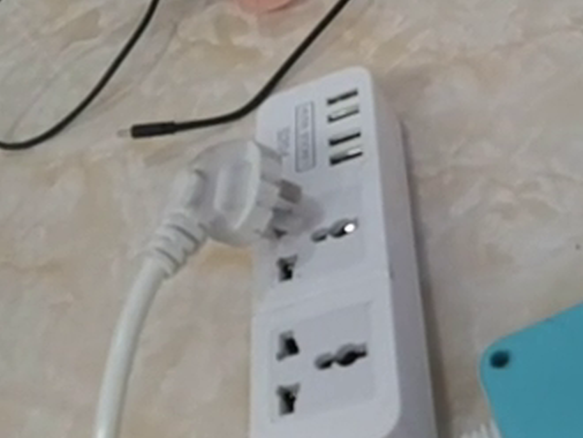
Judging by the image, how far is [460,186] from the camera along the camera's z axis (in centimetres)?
32.8

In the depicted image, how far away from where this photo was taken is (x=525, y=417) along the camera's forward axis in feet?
0.772

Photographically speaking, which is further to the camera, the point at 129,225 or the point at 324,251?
the point at 129,225

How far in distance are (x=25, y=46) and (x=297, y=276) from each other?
311 mm

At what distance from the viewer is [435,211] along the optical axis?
1.072ft

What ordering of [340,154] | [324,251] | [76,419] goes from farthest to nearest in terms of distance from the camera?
[76,419] > [340,154] > [324,251]

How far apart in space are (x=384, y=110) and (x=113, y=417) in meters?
0.154

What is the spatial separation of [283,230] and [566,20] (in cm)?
14.8

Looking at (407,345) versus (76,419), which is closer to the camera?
(407,345)

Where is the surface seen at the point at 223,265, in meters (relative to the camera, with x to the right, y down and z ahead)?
(-0.027, 0.019, 0.359)

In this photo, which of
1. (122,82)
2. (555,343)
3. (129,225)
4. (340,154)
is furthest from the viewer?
(122,82)

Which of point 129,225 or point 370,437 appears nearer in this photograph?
point 370,437

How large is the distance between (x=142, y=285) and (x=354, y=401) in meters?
0.070

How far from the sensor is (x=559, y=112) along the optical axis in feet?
1.070

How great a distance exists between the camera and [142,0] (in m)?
0.497

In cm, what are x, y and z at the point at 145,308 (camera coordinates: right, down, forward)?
(-4.3, 2.6, 26.2)

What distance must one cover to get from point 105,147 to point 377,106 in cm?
16.4

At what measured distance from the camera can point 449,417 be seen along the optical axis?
0.916 ft

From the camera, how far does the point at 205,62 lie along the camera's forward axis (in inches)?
17.26

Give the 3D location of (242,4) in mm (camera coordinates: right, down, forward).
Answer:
(-23, -100, 420)

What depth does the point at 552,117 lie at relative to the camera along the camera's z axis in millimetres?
327

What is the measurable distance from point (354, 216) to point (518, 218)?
0.197ft

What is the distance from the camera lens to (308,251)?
29.6cm
